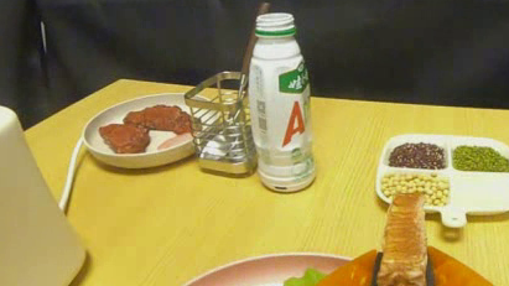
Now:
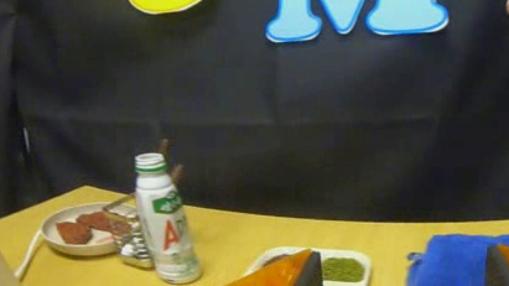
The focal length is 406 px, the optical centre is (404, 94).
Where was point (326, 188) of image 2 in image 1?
[414, 73]
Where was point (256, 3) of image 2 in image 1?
out of view
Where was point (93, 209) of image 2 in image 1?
[150, 103]
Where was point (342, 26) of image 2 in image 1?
out of view
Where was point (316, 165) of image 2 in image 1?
[407, 47]
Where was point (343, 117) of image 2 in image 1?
out of view
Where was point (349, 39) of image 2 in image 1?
out of view
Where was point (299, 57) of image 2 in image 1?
out of view
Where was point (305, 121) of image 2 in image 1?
out of view
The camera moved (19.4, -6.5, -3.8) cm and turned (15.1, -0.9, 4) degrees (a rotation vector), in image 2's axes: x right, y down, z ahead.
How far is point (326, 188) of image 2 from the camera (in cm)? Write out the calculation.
Same point in image 1: (414, 73)
Lens distortion: too large to triangulate
Estimated depth ≈ 79.7 cm
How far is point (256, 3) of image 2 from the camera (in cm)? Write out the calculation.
Same point in image 1: out of view, so can't triangulate
Estimated depth ≈ 79.0 cm
